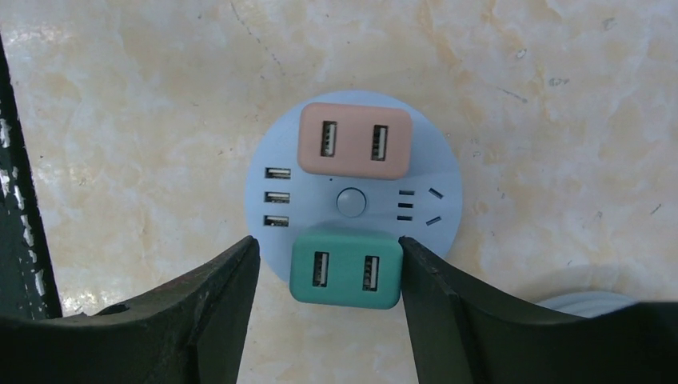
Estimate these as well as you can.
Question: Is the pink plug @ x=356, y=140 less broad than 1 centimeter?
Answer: No

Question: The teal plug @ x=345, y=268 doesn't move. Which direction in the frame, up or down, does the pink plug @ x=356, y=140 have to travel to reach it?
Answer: Down

